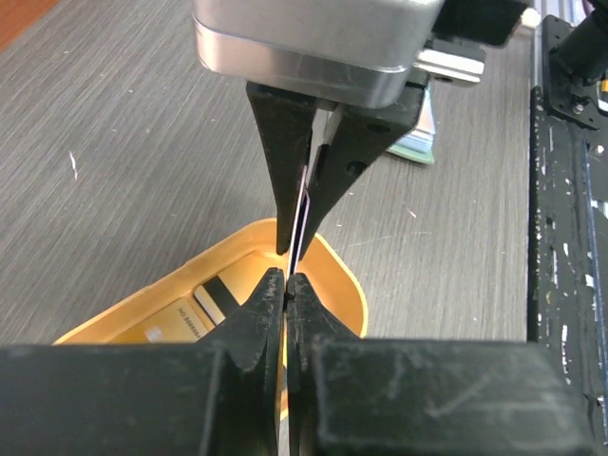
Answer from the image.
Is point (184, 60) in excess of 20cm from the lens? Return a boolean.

True

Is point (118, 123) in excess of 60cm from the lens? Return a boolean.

False

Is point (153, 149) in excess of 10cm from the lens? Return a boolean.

True

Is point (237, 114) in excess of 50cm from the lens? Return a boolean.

False

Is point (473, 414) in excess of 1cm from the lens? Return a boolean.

True

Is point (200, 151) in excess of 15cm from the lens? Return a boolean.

True

